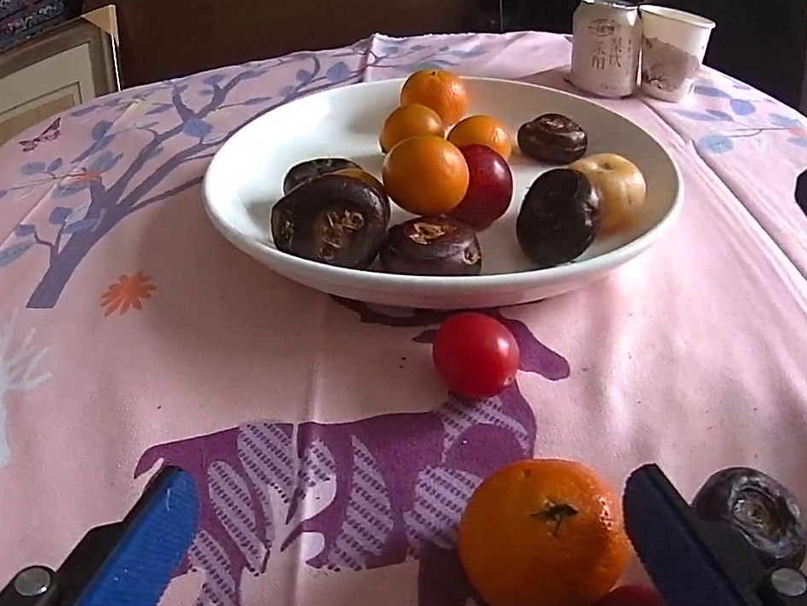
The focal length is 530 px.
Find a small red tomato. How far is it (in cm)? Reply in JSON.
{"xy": [476, 355], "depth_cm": 17.4}
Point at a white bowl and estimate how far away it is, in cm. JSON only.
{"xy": [343, 119], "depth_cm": 34.4}
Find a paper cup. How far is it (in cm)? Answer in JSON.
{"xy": [676, 38], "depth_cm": 37.1}
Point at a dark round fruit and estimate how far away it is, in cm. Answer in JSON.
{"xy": [562, 208], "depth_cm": 21.1}
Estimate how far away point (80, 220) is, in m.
0.305
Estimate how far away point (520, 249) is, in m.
0.237
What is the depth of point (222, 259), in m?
0.256
